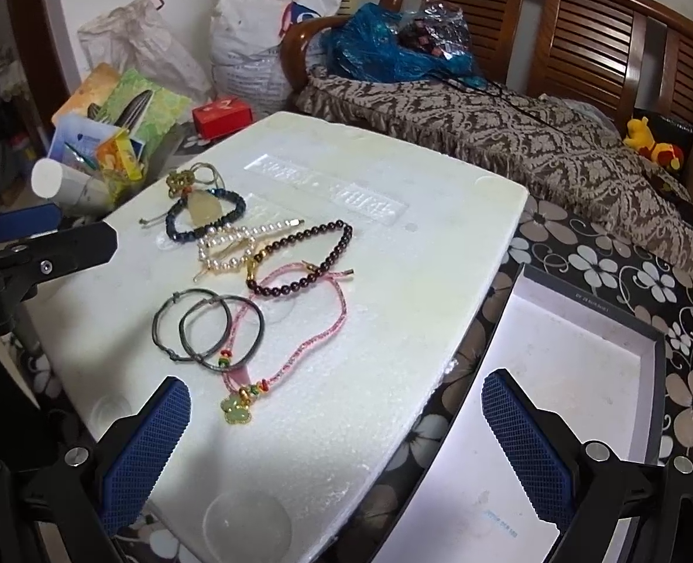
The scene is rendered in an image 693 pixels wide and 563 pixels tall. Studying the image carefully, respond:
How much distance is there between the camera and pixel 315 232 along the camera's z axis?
234 mm

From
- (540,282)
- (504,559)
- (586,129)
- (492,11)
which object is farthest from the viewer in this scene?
(492,11)

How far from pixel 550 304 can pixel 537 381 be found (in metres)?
0.078

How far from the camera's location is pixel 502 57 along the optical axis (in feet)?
3.287

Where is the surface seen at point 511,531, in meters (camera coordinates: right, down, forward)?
(0.111, 0.167, 0.180)

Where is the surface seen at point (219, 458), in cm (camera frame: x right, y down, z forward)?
(-5.8, 8.1, 14.3)

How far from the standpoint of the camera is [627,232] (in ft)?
1.915

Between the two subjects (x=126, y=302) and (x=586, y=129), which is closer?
(x=126, y=302)

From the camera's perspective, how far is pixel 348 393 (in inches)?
6.53

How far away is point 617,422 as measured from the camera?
222mm

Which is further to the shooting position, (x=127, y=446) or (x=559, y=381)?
(x=559, y=381)

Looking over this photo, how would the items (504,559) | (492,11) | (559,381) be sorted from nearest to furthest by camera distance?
(504,559)
(559,381)
(492,11)

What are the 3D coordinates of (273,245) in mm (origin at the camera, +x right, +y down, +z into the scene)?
(-46, -23, 224)

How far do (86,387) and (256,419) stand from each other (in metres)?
0.106

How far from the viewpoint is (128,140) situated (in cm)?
39.4

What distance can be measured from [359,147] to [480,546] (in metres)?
0.337

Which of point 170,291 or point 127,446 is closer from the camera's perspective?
point 127,446

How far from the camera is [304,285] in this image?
203 mm

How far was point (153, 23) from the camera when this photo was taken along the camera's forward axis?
768 millimetres

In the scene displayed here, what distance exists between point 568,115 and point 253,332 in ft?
3.864

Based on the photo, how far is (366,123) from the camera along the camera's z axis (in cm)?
89.3

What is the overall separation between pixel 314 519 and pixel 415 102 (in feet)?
3.135

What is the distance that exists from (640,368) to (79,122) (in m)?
0.778
